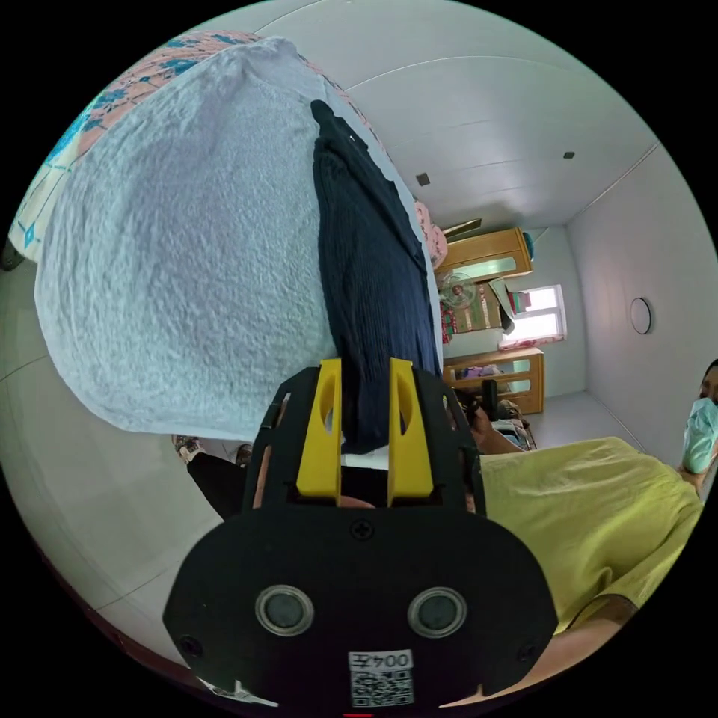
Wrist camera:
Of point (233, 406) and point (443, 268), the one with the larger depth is point (443, 268).
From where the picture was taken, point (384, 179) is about 0.487 m away.
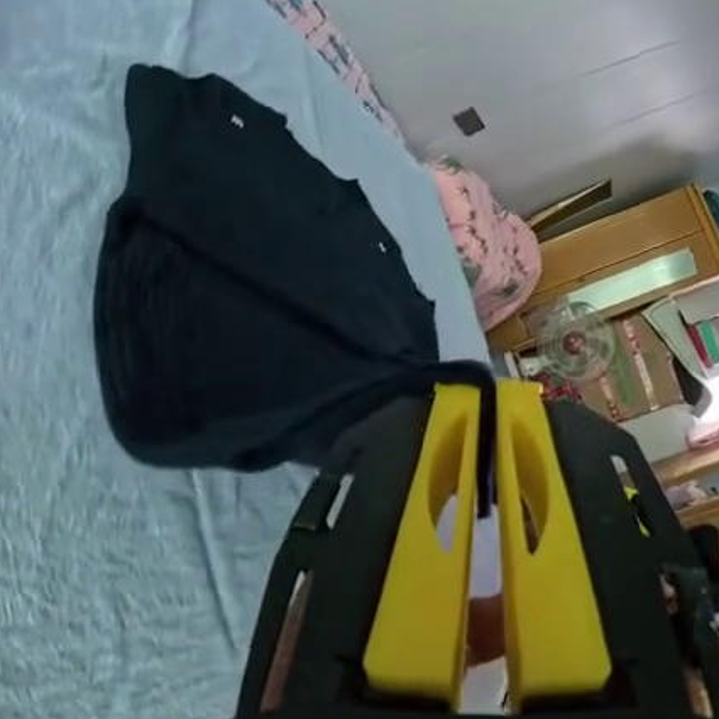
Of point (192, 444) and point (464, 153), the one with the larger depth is point (464, 153).
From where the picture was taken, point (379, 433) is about 0.102 m away.
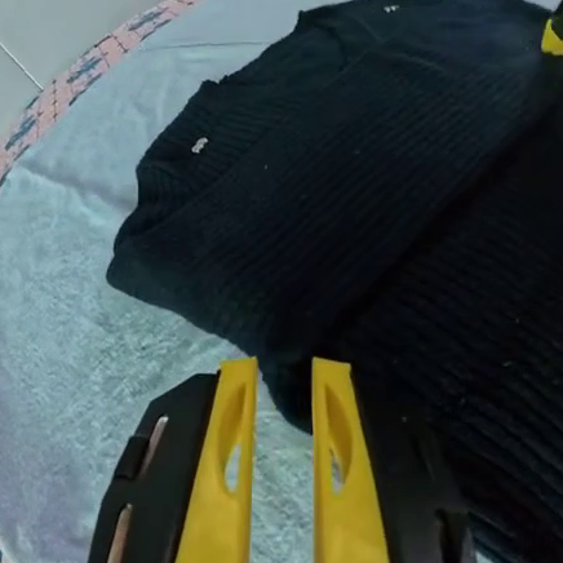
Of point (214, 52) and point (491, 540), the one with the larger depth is point (214, 52).
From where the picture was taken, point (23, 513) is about 0.189 m away.
